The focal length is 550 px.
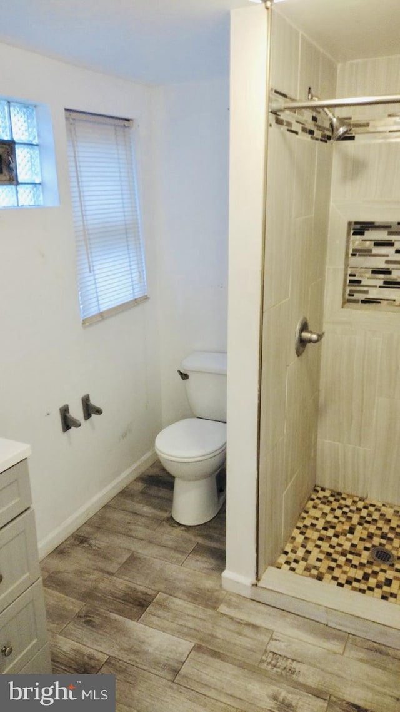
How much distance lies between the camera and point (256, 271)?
6.12ft

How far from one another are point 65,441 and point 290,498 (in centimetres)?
107

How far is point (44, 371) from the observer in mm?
2359

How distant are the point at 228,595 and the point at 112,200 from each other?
1902 millimetres

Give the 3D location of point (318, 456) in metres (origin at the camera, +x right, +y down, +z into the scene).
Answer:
(0.63, 0.53, 2.90)

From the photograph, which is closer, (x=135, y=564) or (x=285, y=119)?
(x=285, y=119)

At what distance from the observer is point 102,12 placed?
1702 millimetres

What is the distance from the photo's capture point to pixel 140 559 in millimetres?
2471

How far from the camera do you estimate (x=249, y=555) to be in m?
2.20

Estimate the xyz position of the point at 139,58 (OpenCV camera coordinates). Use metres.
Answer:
(-0.25, -1.22, 2.26)

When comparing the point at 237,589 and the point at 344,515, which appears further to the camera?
the point at 344,515

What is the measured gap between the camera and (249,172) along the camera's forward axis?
180cm

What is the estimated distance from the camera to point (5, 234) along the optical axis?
6.84 ft

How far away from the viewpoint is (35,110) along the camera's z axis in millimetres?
2252

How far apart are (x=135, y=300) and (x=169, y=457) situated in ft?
2.92

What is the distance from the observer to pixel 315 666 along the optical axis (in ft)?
6.28

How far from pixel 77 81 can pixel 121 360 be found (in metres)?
1.32

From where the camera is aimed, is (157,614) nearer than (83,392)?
Yes

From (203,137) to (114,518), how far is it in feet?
6.48

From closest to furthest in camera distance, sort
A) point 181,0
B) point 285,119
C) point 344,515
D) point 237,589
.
point 181,0
point 285,119
point 237,589
point 344,515

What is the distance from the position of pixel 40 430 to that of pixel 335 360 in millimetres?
1445

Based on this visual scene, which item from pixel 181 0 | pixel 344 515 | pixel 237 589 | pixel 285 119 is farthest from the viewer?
pixel 344 515

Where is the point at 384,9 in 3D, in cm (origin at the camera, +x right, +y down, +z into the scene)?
(57, -107, 169)
